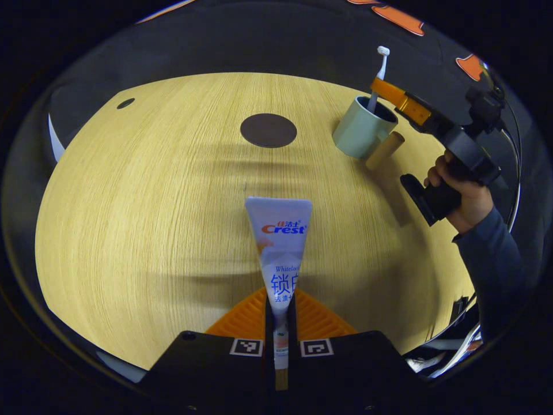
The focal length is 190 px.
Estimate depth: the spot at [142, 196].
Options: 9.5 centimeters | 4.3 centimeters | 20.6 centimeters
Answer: 20.6 centimeters
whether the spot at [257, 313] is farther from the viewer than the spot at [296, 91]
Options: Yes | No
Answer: No
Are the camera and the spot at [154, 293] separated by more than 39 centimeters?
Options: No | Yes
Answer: No
